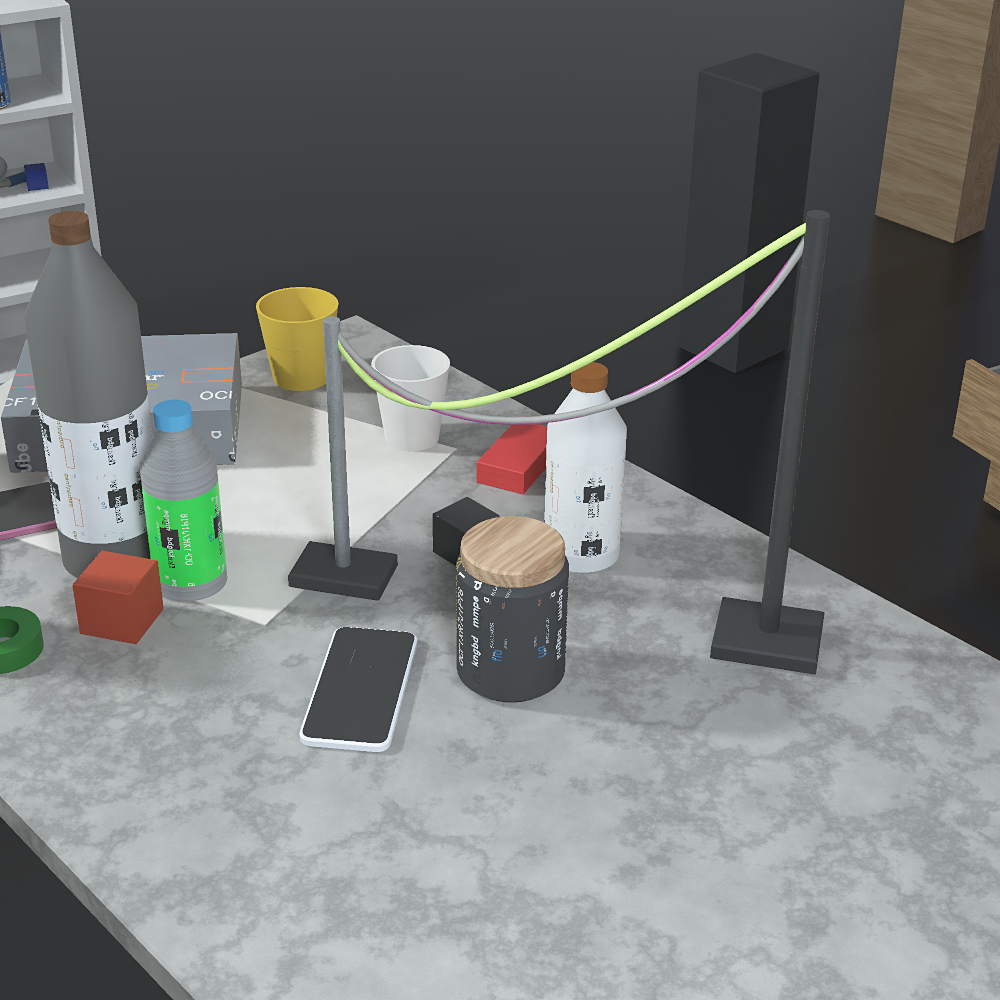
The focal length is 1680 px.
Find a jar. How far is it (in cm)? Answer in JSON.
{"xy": [511, 608], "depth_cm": 123.7}
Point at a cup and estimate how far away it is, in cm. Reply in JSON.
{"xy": [296, 335], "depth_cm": 166.3}
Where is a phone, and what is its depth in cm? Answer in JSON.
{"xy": [359, 690], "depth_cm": 129.0}
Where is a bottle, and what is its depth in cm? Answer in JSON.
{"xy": [586, 474], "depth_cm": 138.8}
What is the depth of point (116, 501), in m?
1.379
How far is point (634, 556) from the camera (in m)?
1.462
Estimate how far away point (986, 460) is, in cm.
300.8
